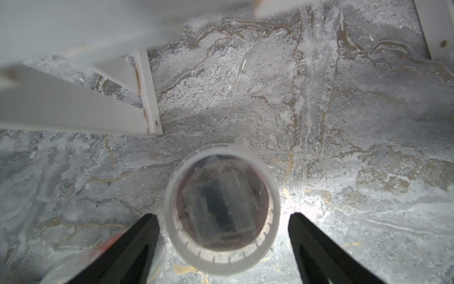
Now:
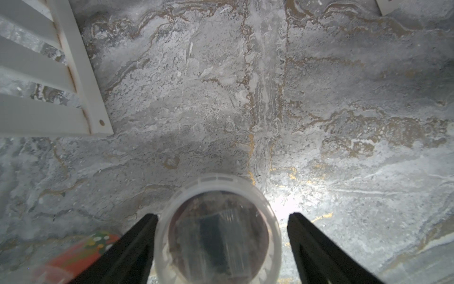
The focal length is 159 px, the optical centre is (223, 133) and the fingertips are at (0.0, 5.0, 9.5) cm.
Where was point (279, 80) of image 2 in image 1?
[324, 106]
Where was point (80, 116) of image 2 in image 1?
[141, 116]
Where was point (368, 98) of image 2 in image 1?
[408, 136]
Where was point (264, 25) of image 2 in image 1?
[315, 52]
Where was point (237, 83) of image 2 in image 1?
[283, 103]
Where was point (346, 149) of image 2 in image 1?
[381, 182]
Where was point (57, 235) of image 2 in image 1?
[98, 220]
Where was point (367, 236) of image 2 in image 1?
[392, 270]
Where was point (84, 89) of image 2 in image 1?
[146, 91]
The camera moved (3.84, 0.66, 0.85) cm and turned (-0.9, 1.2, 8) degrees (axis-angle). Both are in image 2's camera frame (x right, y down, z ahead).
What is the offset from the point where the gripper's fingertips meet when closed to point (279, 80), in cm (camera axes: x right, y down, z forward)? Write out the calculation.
Same point in image 1: (324, 106)
Lens distortion: small
Without the rotation = (324, 106) rotated by (0.9, -1.2, -8) degrees = (315, 90)
Disparity in x = 315 - 279 = 36 px
Pixels from centre = 315 - 223 = 92 px
Depth = (focal length × move right - pixels from centre × move ahead) / disparity = (159 × 3.84 - 92 × 0.85) / 36 = (610.56 - 78.2) / 36 = 532.36 / 36 = 14.8 cm
Right of the camera ≈ 5.2 cm
Down from the camera ≈ -4.6 cm
Offset = (right, down, depth) - fingertips = (5.2, -4.6, 14.8) - (0.0, 5.0, 9.5) = (5.2, -9.6, 5.3) cm
If I closed now, would that point be between the fingertips? no
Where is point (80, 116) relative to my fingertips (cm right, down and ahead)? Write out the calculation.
Same point in image 1: (141, 116)
Lens distortion: small
Without the rotation = (141, 116) rotated by (0.9, -1.2, -8) degrees = (135, 125)
Disparity in x = 135 - 80 = 55 px
Pixels from centre = 135 - 223 = -88 px
Depth = (focal length × move right - pixels from centre × move ahead) / disparity = (159 × 3.84 - (-88) × 0.85) / 55 = (610.56 - (-74.8)) / 55 = 685.36 / 55 = 12.5 cm
Right of the camera = (x - centre x) × depth / focal length = (80 - 223) × 12.5 / 159 = -11.2 cm
Down from the camera = (y - centre y) × depth / focal length = (116 - 133) × 12.5 / 159 = -1.3 cm
Offset = (right, down, depth) - fingertips = (-11.2, -1.3, 12.5) - (0.0, 5.0, 9.5) = (-11.2, -6.3, 3.0) cm
If I closed now, would that point be between the fingertips? no
